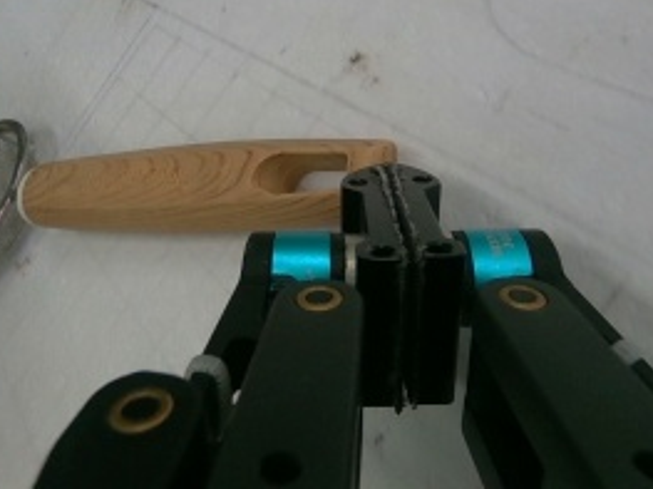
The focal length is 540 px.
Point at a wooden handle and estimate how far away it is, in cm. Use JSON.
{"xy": [207, 187], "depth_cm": 12.2}
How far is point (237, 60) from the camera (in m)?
0.165
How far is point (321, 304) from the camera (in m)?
0.065
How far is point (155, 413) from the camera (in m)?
0.053
